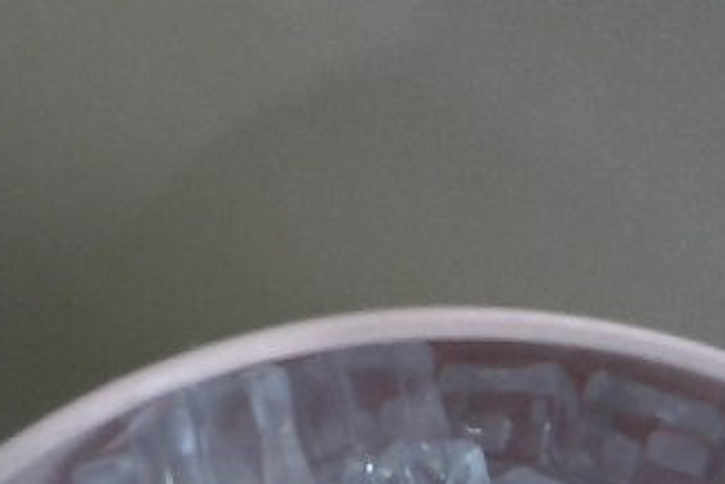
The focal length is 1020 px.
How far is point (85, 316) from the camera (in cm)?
22.1
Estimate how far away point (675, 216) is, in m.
0.220
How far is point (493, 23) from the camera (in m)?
0.216
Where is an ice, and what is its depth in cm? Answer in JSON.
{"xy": [499, 409], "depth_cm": 18.1}
